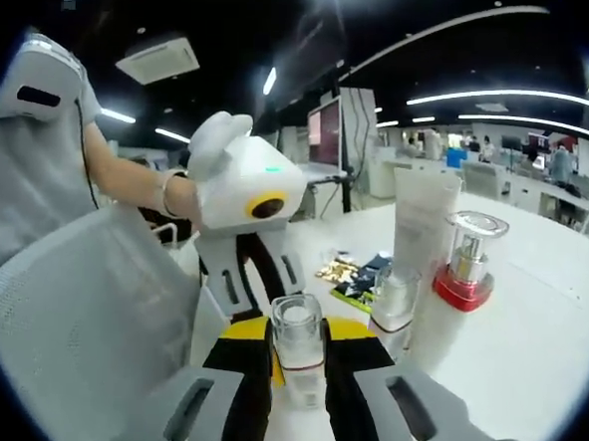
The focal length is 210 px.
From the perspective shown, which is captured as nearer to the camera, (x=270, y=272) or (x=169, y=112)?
(x=270, y=272)

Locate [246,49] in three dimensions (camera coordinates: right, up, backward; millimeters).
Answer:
(-677, 2388, -2171)

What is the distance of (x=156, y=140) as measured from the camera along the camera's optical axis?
4.07 m

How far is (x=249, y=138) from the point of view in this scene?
0.14m

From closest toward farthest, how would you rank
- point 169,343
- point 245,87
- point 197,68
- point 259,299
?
point 169,343 → point 259,299 → point 197,68 → point 245,87

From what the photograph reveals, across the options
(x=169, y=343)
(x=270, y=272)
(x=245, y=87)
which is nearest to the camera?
(x=270, y=272)

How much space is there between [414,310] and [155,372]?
272 mm

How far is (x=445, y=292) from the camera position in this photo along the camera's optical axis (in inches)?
3.82

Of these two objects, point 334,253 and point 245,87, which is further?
point 245,87

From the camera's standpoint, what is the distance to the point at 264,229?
173 millimetres

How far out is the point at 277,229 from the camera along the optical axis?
183 mm

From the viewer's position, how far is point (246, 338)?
81 mm

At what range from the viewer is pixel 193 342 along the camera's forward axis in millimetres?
222

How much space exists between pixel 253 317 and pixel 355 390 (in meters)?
0.11

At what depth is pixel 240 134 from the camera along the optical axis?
13.5 centimetres

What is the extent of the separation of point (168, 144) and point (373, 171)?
179.30 inches

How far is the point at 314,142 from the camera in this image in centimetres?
83.3

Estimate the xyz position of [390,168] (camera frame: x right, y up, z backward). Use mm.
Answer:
(1646, 907, -3323)

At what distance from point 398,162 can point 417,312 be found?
353.0 centimetres

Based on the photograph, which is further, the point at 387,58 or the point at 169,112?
the point at 169,112

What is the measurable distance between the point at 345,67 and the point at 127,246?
1.925 feet

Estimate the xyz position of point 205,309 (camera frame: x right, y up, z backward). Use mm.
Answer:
(-141, -139, -293)

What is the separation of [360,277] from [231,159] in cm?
28.8
